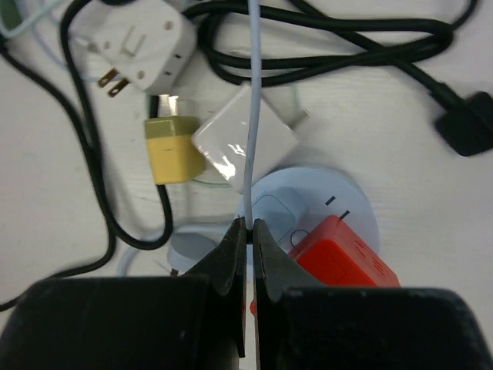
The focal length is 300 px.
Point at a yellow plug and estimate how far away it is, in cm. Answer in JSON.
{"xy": [177, 162], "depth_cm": 20.1}
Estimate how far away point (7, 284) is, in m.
0.294
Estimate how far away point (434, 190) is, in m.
0.225
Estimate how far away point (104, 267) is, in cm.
27.6
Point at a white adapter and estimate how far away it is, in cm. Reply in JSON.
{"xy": [146, 38], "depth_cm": 20.0}
